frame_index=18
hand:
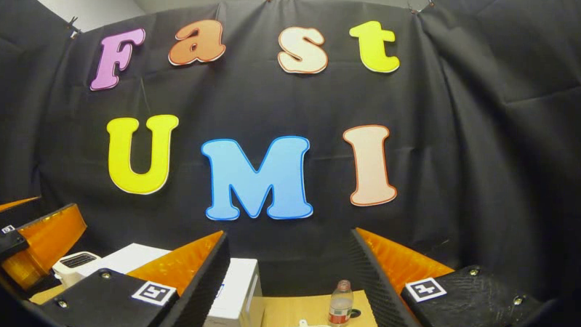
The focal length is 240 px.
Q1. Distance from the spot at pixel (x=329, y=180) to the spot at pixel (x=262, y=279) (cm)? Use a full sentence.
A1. The actual distance between the spot at pixel (x=262, y=279) and the spot at pixel (x=329, y=180) is close to 46.2 centimetres.

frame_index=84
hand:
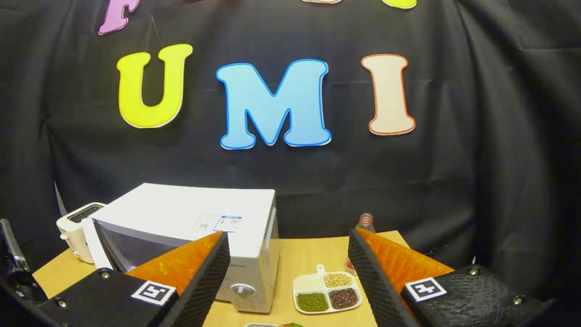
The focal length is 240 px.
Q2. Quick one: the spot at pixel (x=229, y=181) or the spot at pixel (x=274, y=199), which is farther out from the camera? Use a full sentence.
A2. Of the spot at pixel (x=274, y=199) and the spot at pixel (x=229, y=181), the more distant from the viewpoint is the spot at pixel (x=229, y=181).

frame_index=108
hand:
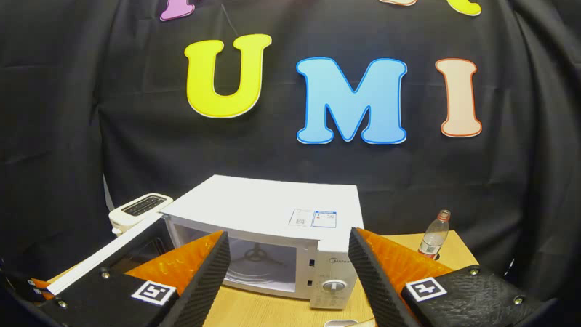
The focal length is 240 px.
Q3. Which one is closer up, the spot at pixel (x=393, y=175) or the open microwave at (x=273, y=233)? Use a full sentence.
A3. Of the spot at pixel (x=393, y=175) and the open microwave at (x=273, y=233), the lower depth value goes to the open microwave at (x=273, y=233).

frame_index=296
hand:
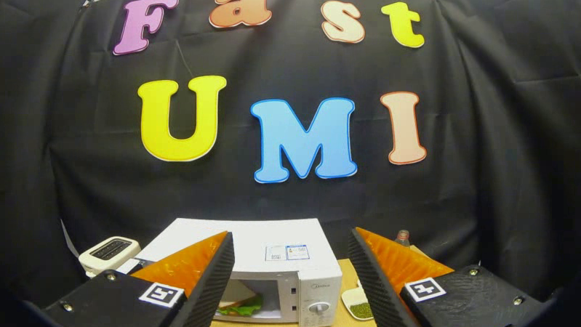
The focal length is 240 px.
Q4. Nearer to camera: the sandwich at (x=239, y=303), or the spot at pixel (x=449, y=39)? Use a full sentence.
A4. Checking the sandwich at (x=239, y=303) against the spot at pixel (x=449, y=39), the one with less depth is the sandwich at (x=239, y=303).

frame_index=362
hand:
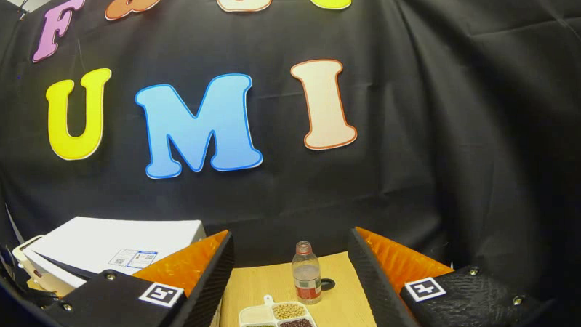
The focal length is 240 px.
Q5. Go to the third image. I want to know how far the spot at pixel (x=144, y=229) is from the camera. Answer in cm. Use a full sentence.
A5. The spot at pixel (x=144, y=229) appears at a camera distance of 37.0 centimetres.

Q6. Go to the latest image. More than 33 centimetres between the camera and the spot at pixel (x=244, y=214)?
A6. Yep

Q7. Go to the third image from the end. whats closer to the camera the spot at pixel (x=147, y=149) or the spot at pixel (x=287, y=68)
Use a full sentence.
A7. Comparing how far the spot at pixel (x=147, y=149) and the spot at pixel (x=287, y=68) are from the camera, the nearer is the spot at pixel (x=287, y=68).

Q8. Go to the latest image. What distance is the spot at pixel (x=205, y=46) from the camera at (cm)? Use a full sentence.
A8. The distance between the lens and the spot at pixel (x=205, y=46) is 56.7 centimetres.

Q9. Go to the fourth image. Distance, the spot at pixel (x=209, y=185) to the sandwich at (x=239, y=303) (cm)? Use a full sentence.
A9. The estimated distance from the sandwich at (x=239, y=303) to the spot at pixel (x=209, y=185) is 42.8 centimetres.

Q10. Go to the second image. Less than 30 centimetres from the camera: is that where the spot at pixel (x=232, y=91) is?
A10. Nope

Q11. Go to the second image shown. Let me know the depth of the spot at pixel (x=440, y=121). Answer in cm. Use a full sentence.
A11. Along the camera's viewing axis, the spot at pixel (x=440, y=121) is 67.6 centimetres out.

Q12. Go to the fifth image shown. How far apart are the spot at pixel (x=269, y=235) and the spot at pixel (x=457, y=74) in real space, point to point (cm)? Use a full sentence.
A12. The estimated distance from the spot at pixel (x=457, y=74) to the spot at pixel (x=269, y=235) is 80.8 centimetres.

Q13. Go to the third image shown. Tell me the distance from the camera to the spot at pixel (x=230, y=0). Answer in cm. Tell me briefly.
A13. The spot at pixel (x=230, y=0) sits 59.3 centimetres from the camera.

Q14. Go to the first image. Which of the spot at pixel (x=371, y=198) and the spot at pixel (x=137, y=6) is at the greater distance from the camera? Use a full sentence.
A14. Between the spot at pixel (x=371, y=198) and the spot at pixel (x=137, y=6), the one lying at greater depth is the spot at pixel (x=137, y=6).

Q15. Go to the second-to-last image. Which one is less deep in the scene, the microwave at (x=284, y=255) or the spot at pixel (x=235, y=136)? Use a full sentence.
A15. Between the microwave at (x=284, y=255) and the spot at pixel (x=235, y=136), the one closer to the camera is the microwave at (x=284, y=255).

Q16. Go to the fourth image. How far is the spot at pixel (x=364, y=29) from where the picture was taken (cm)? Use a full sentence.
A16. The estimated depth of the spot at pixel (x=364, y=29) from the camera is 73.5 centimetres.

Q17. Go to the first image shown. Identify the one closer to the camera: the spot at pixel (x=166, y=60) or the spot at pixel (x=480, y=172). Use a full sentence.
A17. Between the spot at pixel (x=166, y=60) and the spot at pixel (x=480, y=172), the one that comes first in depth is the spot at pixel (x=480, y=172).

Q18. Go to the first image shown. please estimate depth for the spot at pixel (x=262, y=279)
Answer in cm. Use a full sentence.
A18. From the lens, the spot at pixel (x=262, y=279) is about 72.9 centimetres away.

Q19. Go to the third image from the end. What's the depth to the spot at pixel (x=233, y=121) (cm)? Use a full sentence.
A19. The distance between the lens and the spot at pixel (x=233, y=121) is 71.7 centimetres.

